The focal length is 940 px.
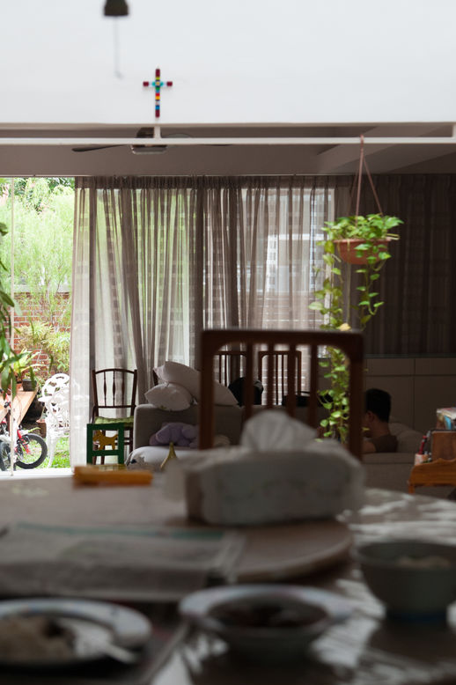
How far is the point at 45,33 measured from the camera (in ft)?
11.9

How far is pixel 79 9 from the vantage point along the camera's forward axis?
11.9 feet

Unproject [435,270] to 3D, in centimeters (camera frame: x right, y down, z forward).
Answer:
(175, -61, 801)

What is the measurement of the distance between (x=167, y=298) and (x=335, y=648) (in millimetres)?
6719

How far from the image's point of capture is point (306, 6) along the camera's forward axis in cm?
369

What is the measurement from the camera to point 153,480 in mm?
2000

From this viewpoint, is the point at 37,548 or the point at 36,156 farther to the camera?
the point at 36,156

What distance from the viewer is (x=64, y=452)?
8609 mm

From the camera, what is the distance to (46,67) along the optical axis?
363cm

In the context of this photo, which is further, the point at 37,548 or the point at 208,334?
the point at 208,334

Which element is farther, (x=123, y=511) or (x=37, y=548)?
(x=123, y=511)

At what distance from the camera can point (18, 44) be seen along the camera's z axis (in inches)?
142

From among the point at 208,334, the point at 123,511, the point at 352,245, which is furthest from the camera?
the point at 352,245

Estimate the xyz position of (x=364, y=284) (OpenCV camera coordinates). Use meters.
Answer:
(1.17, -0.50, 8.14)

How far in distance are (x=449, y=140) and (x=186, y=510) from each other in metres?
2.66

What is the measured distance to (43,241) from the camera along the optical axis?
317 inches

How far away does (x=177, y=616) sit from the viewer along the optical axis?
1.23 m

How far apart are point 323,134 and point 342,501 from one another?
6503 millimetres

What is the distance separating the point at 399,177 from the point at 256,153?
1.21 m

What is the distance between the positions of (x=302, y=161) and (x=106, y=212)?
1.69m

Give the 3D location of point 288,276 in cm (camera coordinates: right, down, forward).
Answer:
(50, -55, 786)

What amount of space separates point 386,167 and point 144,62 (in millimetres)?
3907

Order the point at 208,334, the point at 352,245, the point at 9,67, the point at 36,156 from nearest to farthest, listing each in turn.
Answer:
1. the point at 208,334
2. the point at 9,67
3. the point at 352,245
4. the point at 36,156
